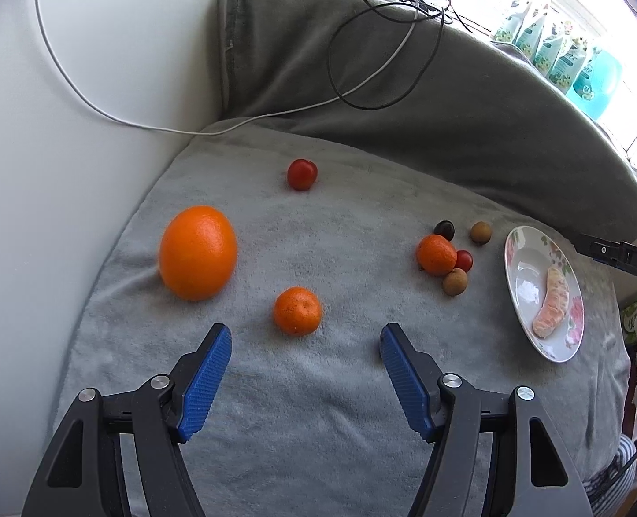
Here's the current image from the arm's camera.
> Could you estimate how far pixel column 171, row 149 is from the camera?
Close to 26.9 centimeters.
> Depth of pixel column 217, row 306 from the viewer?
Roughly 20.8 centimeters.
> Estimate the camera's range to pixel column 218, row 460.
14.6 centimeters from the camera.
